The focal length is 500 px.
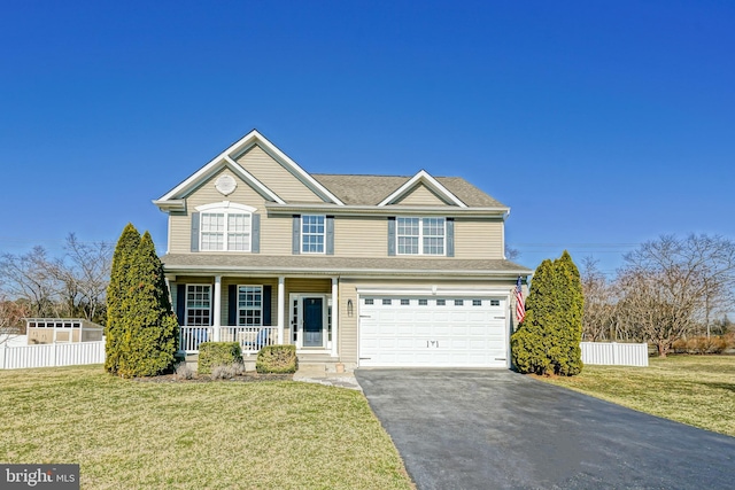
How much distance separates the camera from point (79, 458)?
695cm

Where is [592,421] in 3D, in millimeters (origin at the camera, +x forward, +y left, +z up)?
(9500, -4240, -3340)

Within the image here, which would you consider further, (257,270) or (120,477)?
(257,270)

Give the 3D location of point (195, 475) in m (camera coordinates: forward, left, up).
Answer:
(6.30, 2.15, -2.89)

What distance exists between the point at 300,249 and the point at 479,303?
666 centimetres

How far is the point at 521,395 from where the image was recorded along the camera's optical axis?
12086mm

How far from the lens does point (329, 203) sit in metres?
18.8

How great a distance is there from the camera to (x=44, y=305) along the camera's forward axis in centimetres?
3309

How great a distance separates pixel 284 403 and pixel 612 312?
24971mm

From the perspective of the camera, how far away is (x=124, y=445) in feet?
24.7

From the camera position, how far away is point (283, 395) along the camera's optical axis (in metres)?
11.3

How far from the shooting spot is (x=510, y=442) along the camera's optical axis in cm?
794

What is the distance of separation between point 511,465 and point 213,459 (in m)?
4.07

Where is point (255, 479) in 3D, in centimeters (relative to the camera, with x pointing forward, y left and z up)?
(619, 138, -288)

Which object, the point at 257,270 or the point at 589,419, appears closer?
the point at 589,419

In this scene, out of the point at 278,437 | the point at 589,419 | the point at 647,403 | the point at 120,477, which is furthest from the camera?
the point at 647,403

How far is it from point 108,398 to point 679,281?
27.3 meters

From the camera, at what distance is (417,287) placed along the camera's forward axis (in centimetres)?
1698

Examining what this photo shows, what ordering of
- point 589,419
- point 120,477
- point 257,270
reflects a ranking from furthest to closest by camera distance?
point 257,270, point 589,419, point 120,477

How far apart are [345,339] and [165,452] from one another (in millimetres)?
9770

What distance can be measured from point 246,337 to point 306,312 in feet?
8.14

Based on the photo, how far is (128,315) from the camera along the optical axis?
1430 centimetres

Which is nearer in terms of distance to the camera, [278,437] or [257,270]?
[278,437]
